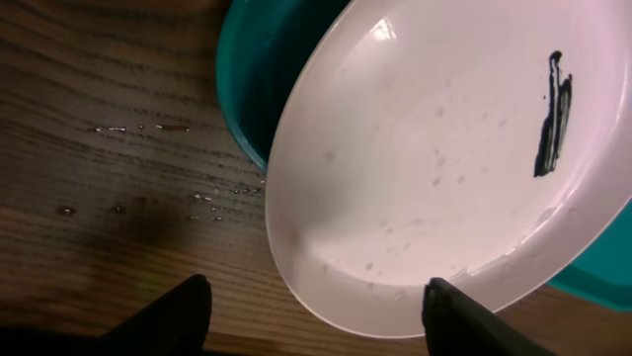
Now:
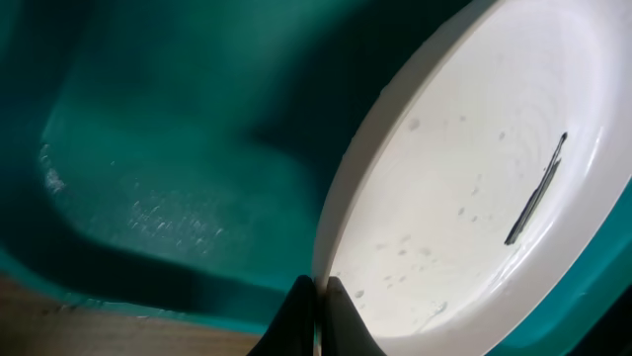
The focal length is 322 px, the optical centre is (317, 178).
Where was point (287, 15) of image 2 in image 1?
out of view
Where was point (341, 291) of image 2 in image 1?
on the gripper
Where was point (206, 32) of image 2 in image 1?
out of view
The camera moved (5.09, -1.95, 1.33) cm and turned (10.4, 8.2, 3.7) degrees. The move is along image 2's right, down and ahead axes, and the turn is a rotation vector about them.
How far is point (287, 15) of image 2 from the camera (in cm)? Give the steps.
In image 1: out of view, so can't triangulate
Depth by eye ≈ 11.1 cm
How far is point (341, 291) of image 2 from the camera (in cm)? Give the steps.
In image 1: it moves with the camera, so can't triangulate
Depth by eye ≈ 8.1 cm
